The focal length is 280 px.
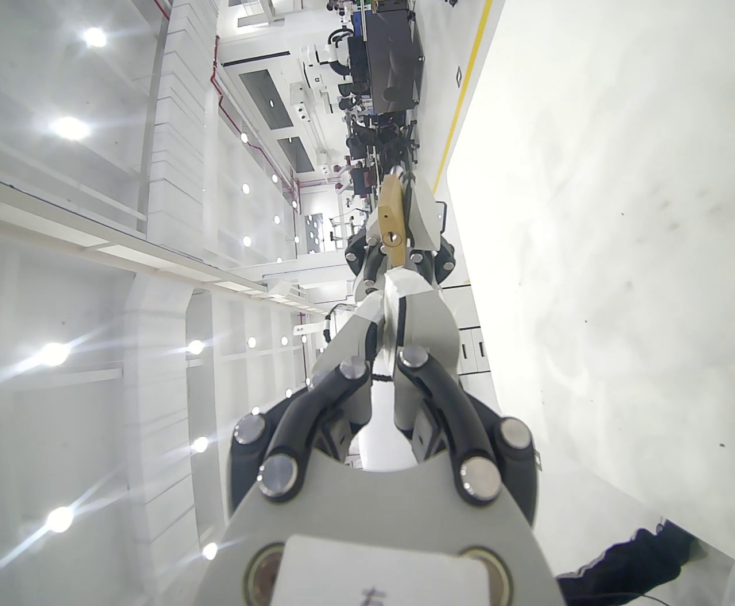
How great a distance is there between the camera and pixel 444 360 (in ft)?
0.325

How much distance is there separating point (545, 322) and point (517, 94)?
302mm

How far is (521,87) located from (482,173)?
0.166m

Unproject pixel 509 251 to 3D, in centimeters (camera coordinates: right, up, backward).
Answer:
(21.9, 6.4, -44.5)

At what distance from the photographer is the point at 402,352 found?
90mm

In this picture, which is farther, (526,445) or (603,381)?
(603,381)

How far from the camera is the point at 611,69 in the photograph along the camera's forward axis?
209mm

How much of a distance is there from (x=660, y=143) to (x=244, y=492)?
0.995ft

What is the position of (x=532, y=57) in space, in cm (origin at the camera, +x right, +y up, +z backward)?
(18.1, 26.8, -30.2)

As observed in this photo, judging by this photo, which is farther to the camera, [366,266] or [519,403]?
[519,403]

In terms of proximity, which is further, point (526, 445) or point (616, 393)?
point (616, 393)

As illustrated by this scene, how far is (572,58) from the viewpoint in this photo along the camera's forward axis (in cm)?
24.5

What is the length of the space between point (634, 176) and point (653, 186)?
0.063 feet

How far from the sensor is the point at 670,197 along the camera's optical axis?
0.604 feet

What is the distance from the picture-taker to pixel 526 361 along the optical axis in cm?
44.3

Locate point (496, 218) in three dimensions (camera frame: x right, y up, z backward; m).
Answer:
(0.210, 0.121, -0.468)

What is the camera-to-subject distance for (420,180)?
18.1cm

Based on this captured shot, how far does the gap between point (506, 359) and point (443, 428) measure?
0.518 m

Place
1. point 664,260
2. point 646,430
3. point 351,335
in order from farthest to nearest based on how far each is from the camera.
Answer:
point 646,430, point 664,260, point 351,335

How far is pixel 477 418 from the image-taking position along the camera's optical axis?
2.80 inches

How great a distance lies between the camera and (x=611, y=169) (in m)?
0.230

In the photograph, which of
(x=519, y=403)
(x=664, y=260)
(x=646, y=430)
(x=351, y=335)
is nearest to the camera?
(x=351, y=335)

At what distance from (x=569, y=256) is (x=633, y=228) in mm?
86
